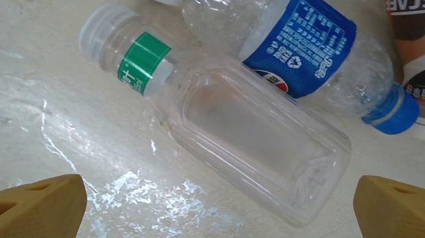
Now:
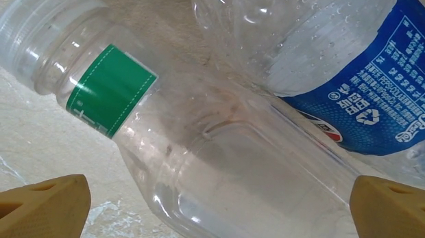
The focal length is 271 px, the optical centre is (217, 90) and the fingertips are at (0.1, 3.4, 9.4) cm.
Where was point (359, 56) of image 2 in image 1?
[278, 22]
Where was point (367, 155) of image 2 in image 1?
[306, 95]
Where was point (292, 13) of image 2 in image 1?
[235, 2]
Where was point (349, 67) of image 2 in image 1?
[274, 30]
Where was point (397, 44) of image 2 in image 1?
[299, 14]
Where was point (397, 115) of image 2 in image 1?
[310, 58]
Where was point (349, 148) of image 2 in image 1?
[295, 93]
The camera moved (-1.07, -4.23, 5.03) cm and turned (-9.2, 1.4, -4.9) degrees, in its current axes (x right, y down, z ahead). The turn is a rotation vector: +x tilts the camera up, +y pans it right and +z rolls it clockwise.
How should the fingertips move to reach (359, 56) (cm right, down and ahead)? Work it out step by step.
Same point in image 1: (278, 22)
Lens distortion: small
Without the rotation = (278, 22) rotated by (9.2, -1.4, 4.9) degrees = (282, -20)
Parallax in x = 282 - 359 = -77 px
Pixels from centre = 282 - 217 = 65 px
Depth = (focal length × move right - pixels from centre × move ahead) / parallax = (271 × (-1.07) - 65 × 5.03) / (-77) = (-289.97 - 326.95) / (-77) = -616.92 / (-77) = 8.0 cm
Right of the camera = (x - centre x) × depth / focal length = (359 - 217) × 8.0 / 271 = 4.2 cm
Down from the camera = (y - centre y) × depth / focal length = (56 - 90) × 8.0 / 271 = -1.0 cm
Offset = (right, down, depth) - fingertips = (4.2, -1.0, 8.0) - (0.1, 3.4, 9.4) = (4.1, -4.4, -1.4) cm
Between the fingers? no
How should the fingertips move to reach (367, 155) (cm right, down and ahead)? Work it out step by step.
Same point in image 1: (306, 95)
Lens distortion: small
Without the rotation = (306, 95) rotated by (9.2, -1.4, 4.9) degrees = (300, 59)
Parallax in y = 59 - 155 = -96 px
Pixels from centre = 59 - 90 = -31 px
Depth = (focal length × move down - pixels from centre × move ahead) / parallax = (271 × (-4.23) - (-31) × 5.03) / (-96) = (-1146.33 - (-155.93)) / (-96) = -990.4 / (-96) = 10.3 cm
Right of the camera = (x - centre x) × depth / focal length = (367 - 217) × 10.3 / 271 = 5.7 cm
Down from the camera = (y - centre y) × depth / focal length = (155 - 90) × 10.3 / 271 = 2.5 cm
Offset = (right, down, depth) - fingertips = (5.7, 2.5, 10.3) - (0.1, 3.4, 9.4) = (5.6, -0.9, 0.9) cm
Between the fingers? no
